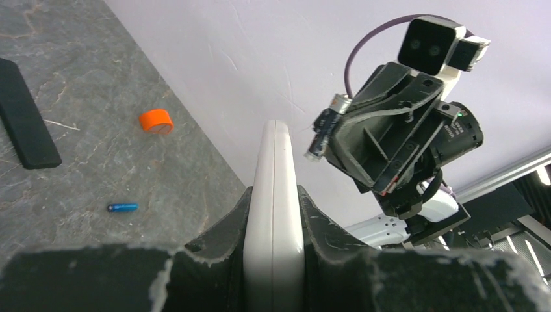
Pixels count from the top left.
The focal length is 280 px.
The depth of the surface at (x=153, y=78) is 67.0 centimetres.
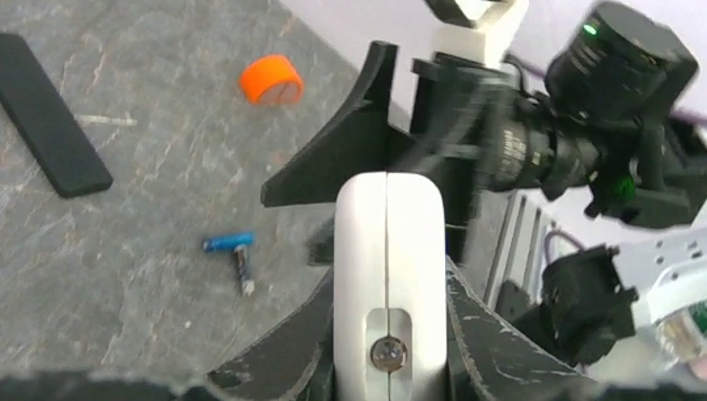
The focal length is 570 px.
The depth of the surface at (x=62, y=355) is 34.9 centimetres.
